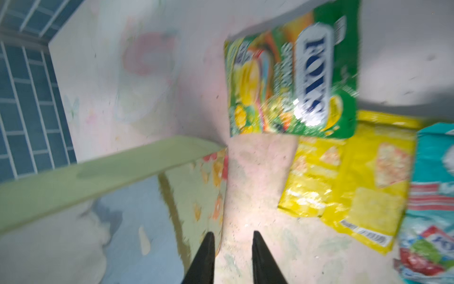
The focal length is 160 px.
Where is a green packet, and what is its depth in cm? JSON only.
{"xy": [292, 65], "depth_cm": 18.1}
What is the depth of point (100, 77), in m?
0.432
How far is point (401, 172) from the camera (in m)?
0.155
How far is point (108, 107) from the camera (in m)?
0.435
